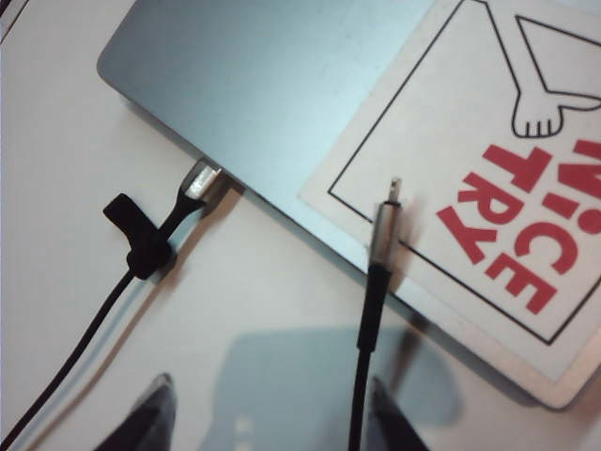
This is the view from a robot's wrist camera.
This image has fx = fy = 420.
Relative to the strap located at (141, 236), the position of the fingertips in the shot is lower.
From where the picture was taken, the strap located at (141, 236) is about 0.19 m away.
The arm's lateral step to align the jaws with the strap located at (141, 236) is 0.06 m to the left.
